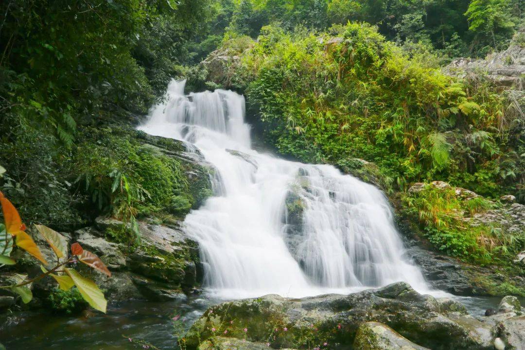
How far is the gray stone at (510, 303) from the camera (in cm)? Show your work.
Opposite edges: (498, 307), (522, 307)
True span ≈ 35.2 cm
Span in pixels = 522 - 498 = 24 px
Focal length ≈ 350 px
Depth = focal length · true span / span in pixels = 350 · 35.2 / 24 = 513.3 cm
